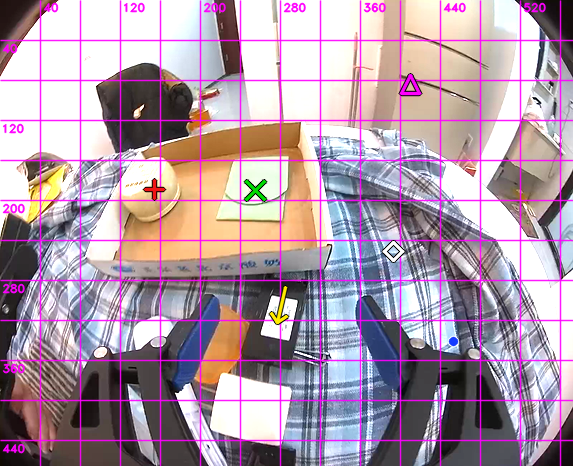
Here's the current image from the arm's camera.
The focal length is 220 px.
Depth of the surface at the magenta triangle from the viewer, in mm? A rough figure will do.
761mm
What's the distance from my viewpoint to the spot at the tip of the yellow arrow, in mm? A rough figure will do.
140mm
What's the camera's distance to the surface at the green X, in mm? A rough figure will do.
235mm
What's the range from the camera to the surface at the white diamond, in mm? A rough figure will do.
195mm
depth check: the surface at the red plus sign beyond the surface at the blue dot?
Yes
